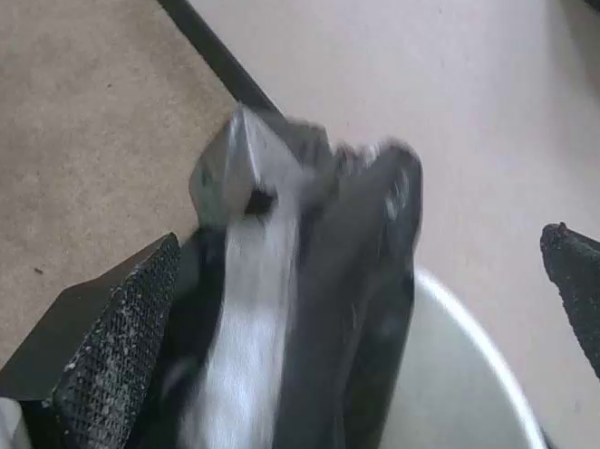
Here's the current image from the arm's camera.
Query: How far into the scene is point [442, 183], counting from the camera? Report lengths in centimetres.
Result: 55.1
Query: how far apart point [62, 279] and point [442, 183]
Report lengths in centimetres.
Result: 48.2
Query: If I drew a straight line from point [462, 257] to point [421, 30], how long would it be? Report lengths in centimetres.
Result: 21.9
Query: Quick check: how far is point [43, 236] from point [487, 185]? Report lengths in centimetres.
Result: 55.4
